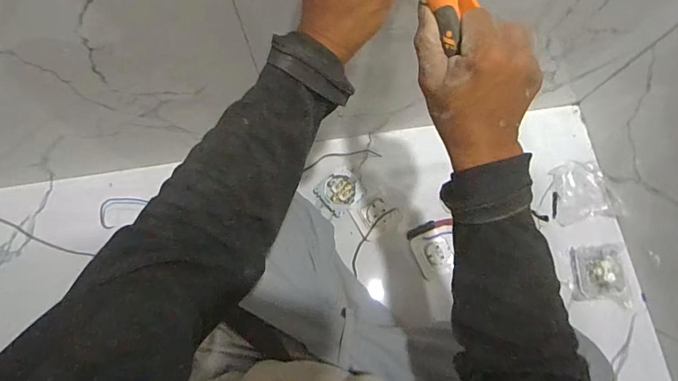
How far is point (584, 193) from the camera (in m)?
0.757
